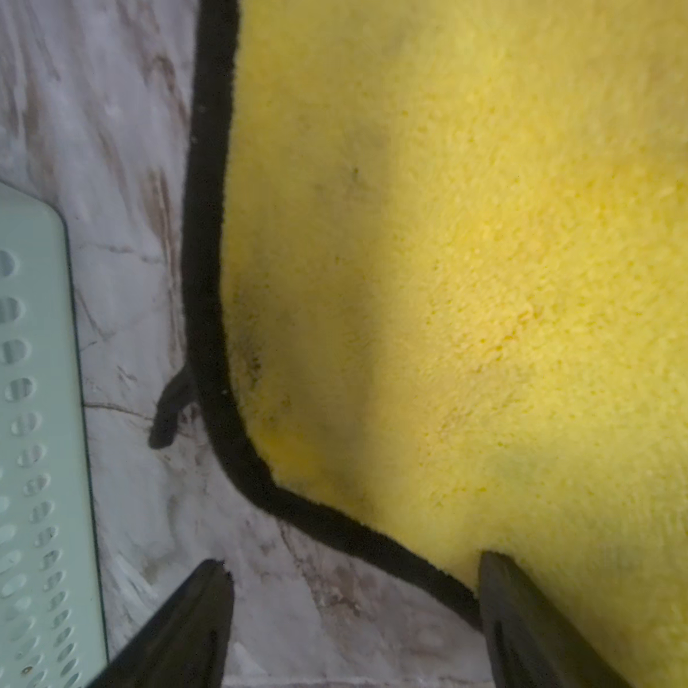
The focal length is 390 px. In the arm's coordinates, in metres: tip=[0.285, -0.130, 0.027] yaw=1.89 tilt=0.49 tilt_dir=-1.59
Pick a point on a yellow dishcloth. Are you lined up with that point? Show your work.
Yellow dishcloth: at (567, 233)
Spot straight below the gripper: (384, 525)
Offset right in the picture ≈ 0.035 m
Offset up in the picture ≈ 0.075 m
Picture right, in the arm's axes = (cos(yaw), sin(yaw)) = (cos(1.89), sin(1.89)) = (-0.314, 0.949)
Picture up, in the arm's axes = (-sin(yaw), cos(yaw)) = (-0.949, -0.314)
Move = offset right × picture right + offset up × picture up = 0.035 × (-0.314, 0.949) + 0.075 × (-0.949, -0.314) = (-0.082, 0.010) m
New position = tip + move = (0.285, -0.130) + (-0.082, 0.010) = (0.203, -0.120) m
Distance to move = √((-0.082)² + 0.010²) = 0.083 m
Lined up (within 0.02 m)? 0.083 ≥ 0.02, so no
